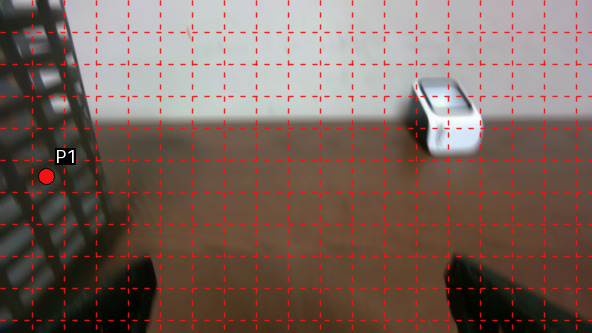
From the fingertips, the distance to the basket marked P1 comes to 229 mm.
